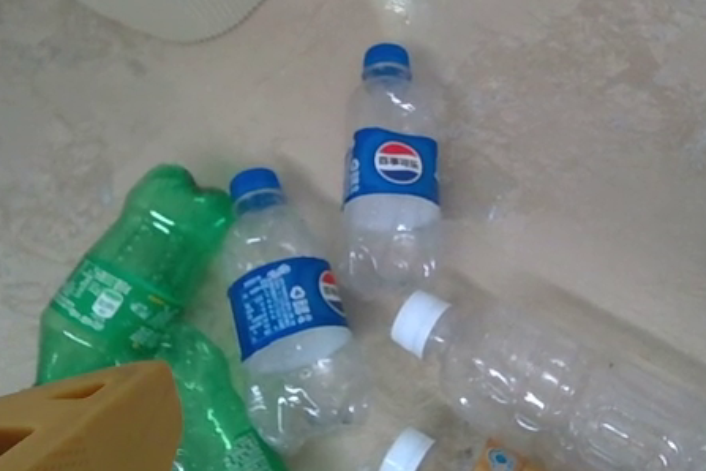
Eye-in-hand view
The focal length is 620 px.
distance from fingertips to the bottles at (392, 171) = 10 inches.
